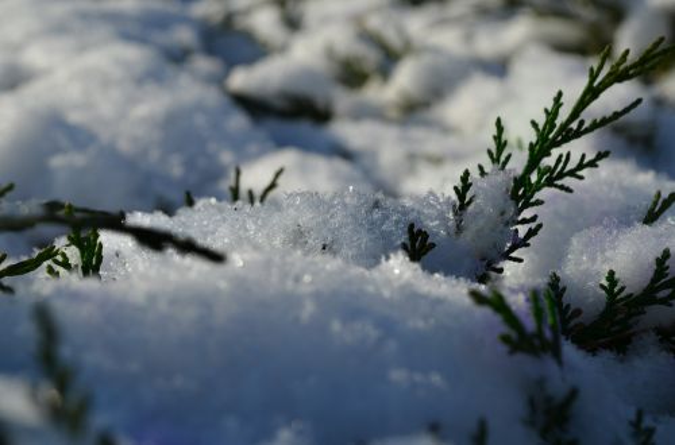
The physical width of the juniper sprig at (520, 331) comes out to 2.0 centimetres.
